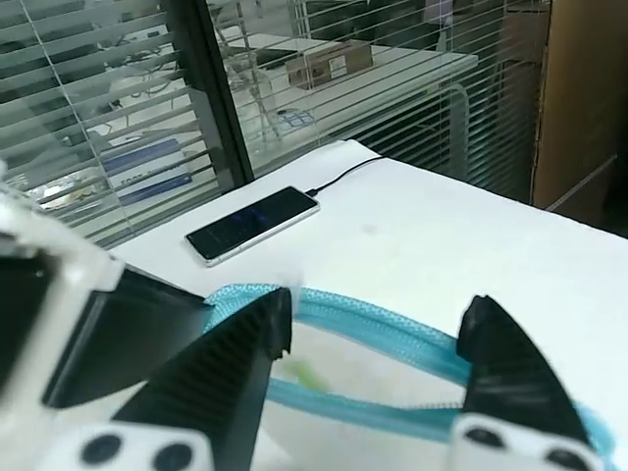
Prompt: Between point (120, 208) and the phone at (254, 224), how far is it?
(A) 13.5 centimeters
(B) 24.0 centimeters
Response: B

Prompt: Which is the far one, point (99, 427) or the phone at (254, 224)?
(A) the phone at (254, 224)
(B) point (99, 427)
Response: A

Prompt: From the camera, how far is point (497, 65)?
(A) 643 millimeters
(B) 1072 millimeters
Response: B

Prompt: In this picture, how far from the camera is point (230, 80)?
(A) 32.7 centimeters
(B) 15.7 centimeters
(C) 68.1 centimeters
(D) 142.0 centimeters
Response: C

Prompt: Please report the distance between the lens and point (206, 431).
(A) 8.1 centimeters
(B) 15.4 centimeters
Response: A

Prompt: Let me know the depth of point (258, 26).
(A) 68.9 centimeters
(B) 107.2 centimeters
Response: A

